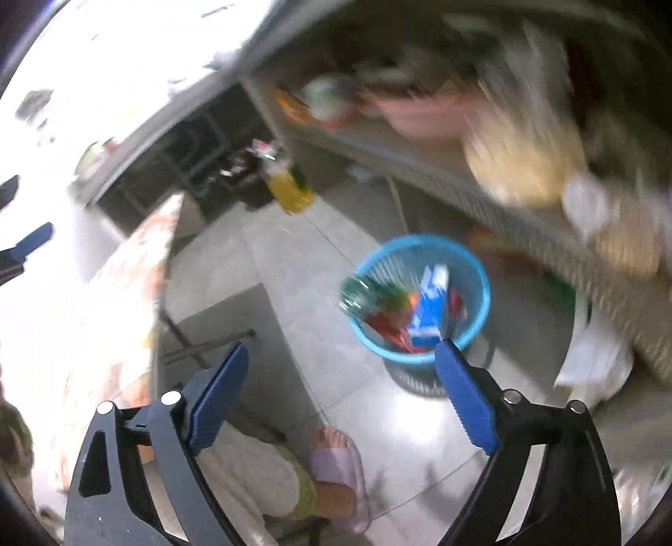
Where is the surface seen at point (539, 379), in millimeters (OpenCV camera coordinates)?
(430, 225, 414)

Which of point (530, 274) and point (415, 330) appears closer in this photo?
point (415, 330)

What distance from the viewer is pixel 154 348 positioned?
194 millimetres

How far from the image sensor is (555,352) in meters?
0.42

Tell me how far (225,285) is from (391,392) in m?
0.79

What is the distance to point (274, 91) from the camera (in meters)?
0.80

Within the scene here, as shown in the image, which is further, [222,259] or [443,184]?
[222,259]

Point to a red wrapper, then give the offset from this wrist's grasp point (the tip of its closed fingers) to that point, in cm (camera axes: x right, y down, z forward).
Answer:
[386,329], offset (7.3, 5.2, 30.3)

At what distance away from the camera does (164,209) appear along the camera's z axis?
19.46 inches

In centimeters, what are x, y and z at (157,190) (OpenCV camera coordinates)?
(-122.2, -57.1, 131.5)

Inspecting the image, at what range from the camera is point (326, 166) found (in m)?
1.10

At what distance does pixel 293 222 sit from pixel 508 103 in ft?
3.16

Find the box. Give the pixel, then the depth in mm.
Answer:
(428, 306), 398 mm

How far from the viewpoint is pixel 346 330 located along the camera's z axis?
683 mm

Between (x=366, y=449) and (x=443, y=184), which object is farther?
(x=366, y=449)

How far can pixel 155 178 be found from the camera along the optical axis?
4.132ft

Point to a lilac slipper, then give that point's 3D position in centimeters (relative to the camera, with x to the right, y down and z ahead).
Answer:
(337, 462), at (-1.3, 38.1, 43.5)

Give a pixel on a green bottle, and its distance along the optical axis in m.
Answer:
[361,292], 0.420 m

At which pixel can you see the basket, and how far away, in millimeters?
(482, 290), 395 millimeters

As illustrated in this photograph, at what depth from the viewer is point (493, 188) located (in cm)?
29.4

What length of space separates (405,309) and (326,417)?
1.091 feet

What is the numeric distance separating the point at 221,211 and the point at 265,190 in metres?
0.47

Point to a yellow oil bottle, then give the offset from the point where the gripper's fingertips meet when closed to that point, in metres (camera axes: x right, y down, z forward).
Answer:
(291, 194), offset (-0.229, -0.402, 0.957)
